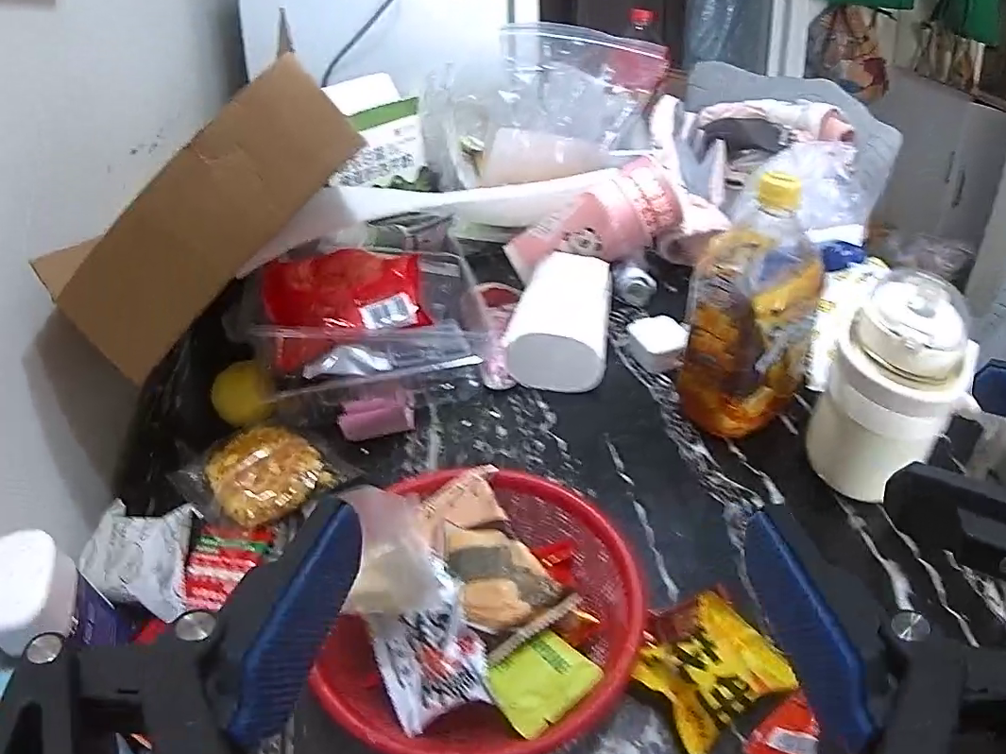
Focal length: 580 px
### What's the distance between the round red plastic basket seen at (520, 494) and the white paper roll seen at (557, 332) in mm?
about 156 mm

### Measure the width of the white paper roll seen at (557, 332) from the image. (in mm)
about 78 mm

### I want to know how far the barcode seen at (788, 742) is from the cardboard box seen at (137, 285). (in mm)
about 467 mm

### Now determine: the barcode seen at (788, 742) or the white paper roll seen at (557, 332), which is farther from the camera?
the white paper roll

